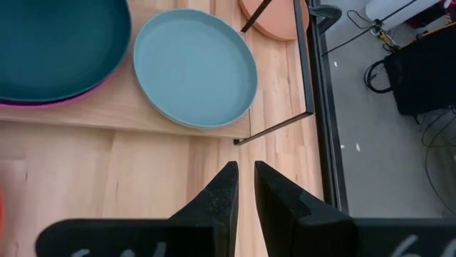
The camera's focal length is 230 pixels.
Does the end effector need a leftward or rightward shift to align with the round matte light blue plate near (195,68)?
(1) left
(2) right
1
How far is the dark teal plate near (65,36) laterally from where the fingertips are?
(1) left: 0.204 meters
(2) right: 0.204 meters
1
Vertically, in the gripper's view, how far is the dark teal plate near (65,36) from the jaws' center line?
(1) up: 0.064 meters
(2) down: 0.064 meters
1
How far away does the round matte light blue plate near (195,68) sit from the point where this was shot?
(1) 0.345 meters
(2) 0.508 meters
1
At what distance from the camera does the dark teal plate near (65,36) appear?
(1) 0.612 meters
(2) 0.410 meters
(3) 0.275 meters
3
